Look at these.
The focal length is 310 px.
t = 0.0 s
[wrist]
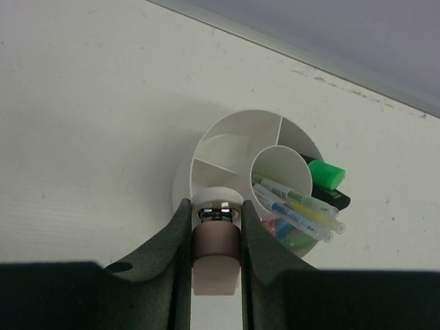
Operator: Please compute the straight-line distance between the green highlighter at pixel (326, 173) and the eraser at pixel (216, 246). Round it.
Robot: 20 cm or so.
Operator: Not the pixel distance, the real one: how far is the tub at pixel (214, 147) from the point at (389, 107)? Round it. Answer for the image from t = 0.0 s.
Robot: Somewhere around 38 cm.
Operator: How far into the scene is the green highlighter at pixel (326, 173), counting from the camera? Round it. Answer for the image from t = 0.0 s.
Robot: Roughly 29 cm from the viewpoint.
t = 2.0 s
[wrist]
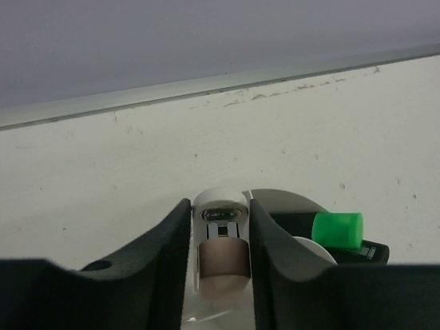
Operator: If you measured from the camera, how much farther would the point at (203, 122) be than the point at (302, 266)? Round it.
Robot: Just about 29 cm.
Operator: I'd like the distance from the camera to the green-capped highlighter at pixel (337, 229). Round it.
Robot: The camera is 21 cm from the green-capped highlighter at pixel (337, 229).
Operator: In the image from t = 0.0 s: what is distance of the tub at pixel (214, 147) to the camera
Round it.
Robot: I'd say 28 cm.
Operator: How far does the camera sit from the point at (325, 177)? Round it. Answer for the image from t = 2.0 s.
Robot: I'd say 37 cm.
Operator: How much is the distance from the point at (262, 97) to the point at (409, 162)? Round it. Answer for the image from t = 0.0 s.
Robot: Approximately 28 cm.
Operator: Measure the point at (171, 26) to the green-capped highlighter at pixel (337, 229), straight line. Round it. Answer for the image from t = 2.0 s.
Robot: Approximately 25 cm.
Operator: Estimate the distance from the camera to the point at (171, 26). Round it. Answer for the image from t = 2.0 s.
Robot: The point at (171, 26) sits about 32 cm away.
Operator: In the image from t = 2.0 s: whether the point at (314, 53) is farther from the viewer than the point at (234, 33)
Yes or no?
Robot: yes
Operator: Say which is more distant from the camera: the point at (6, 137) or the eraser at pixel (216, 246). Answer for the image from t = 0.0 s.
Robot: The farther one is the point at (6, 137).
